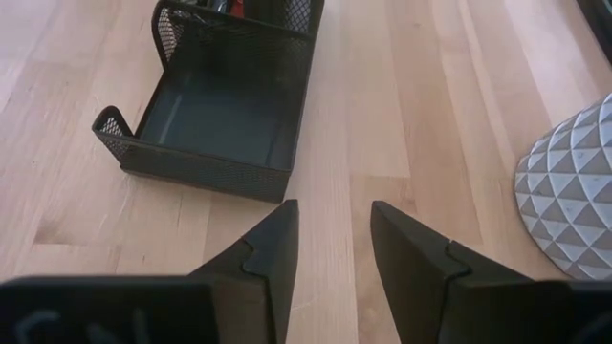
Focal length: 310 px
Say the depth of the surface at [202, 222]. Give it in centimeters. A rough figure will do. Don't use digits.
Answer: nineteen centimetres
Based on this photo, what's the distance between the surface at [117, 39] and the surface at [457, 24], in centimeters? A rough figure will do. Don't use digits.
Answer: thirty-one centimetres
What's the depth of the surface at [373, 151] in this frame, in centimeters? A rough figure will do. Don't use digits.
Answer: twenty-three centimetres
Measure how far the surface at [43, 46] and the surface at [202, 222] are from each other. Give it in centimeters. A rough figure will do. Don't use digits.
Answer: eighteen centimetres
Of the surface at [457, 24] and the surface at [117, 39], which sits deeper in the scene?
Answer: the surface at [457, 24]
